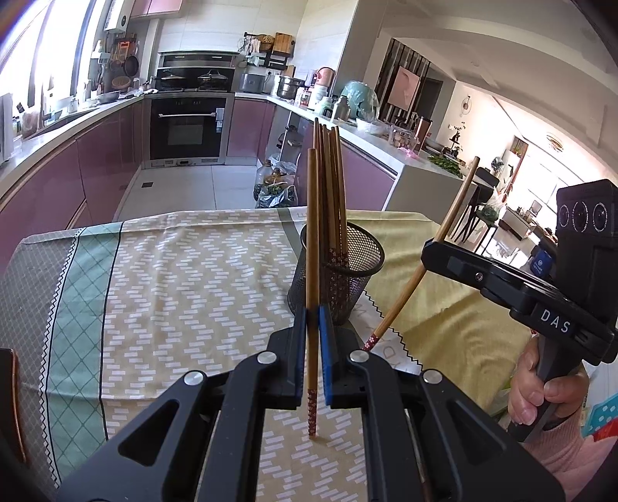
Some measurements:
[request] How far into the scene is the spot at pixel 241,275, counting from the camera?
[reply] 29.9 cm
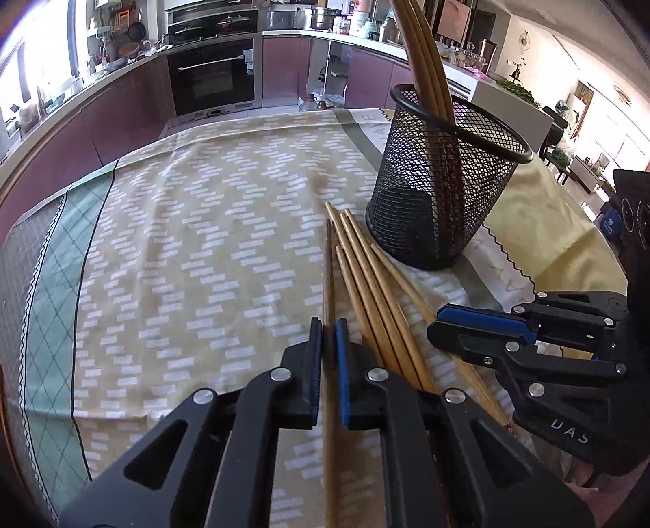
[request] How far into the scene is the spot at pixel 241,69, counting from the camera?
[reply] 160.4 cm
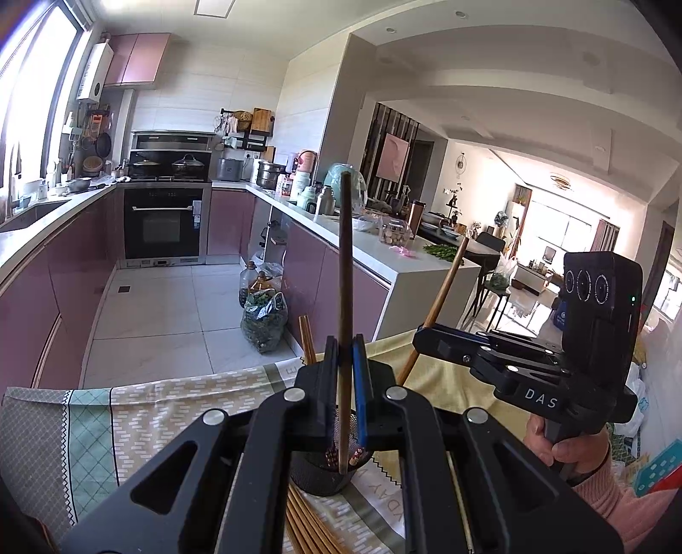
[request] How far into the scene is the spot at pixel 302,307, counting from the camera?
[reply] 138.5 cm
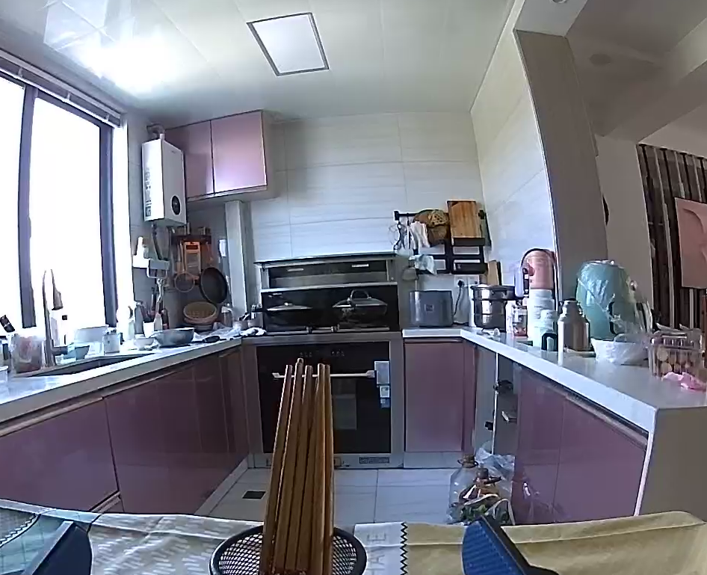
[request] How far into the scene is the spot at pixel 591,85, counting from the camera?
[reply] 256.7 cm
